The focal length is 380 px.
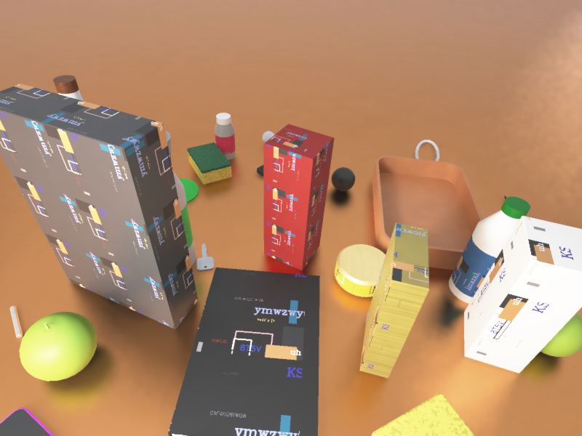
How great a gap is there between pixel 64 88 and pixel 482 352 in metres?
0.69

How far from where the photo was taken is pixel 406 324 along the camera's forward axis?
1.306 ft

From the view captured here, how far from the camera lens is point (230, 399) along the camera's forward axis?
43.5 cm

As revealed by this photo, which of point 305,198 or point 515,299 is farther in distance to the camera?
point 305,198

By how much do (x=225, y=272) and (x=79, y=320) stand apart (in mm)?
202

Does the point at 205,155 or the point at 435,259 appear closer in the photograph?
the point at 435,259

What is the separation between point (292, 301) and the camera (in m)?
0.54

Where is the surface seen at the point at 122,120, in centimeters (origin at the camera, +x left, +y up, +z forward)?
(16.2, 9.4, 36.3)

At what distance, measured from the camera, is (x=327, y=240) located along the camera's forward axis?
0.66 m

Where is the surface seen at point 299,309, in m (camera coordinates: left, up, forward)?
(-0.012, -0.129, 0.532)

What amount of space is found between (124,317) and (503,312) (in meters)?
0.49

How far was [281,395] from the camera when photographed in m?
0.44

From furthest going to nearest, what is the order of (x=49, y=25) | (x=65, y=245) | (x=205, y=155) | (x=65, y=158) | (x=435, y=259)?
(x=49, y=25) → (x=205, y=155) → (x=435, y=259) → (x=65, y=245) → (x=65, y=158)

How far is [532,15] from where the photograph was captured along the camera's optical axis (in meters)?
2.03

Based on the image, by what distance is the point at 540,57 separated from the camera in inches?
58.49

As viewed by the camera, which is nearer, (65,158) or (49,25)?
(65,158)

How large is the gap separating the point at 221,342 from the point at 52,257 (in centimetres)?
32.7

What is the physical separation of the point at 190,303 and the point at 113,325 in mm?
105

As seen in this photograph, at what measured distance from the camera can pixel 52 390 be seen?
0.45 meters

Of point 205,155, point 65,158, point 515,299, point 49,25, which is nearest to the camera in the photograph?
point 65,158

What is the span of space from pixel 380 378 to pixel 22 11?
80.64 inches

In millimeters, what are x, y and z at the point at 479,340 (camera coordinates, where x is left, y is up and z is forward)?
(-238, -155, 475)

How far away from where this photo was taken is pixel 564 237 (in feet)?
1.33
